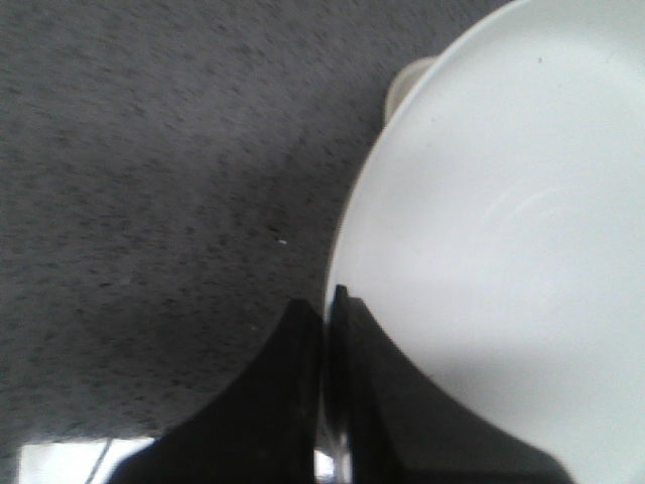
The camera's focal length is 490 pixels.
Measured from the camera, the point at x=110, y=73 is 239mm away.
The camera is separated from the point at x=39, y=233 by 215mm.
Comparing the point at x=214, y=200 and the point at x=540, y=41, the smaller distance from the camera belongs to the point at x=540, y=41.
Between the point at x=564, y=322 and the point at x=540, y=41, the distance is 85mm.
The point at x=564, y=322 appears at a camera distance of 156mm.
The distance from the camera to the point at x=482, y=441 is 62mm.
